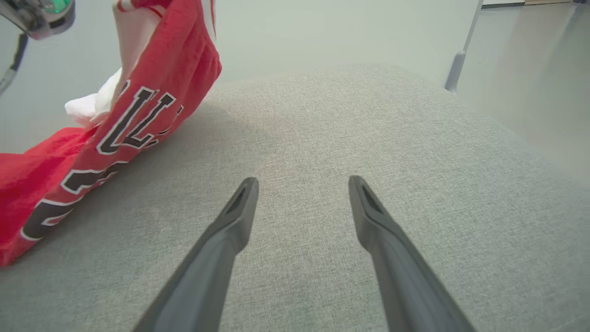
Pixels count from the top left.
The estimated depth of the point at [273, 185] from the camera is 217 mm.
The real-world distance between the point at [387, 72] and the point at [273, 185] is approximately 331 mm.
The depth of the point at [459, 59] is 827 mm.
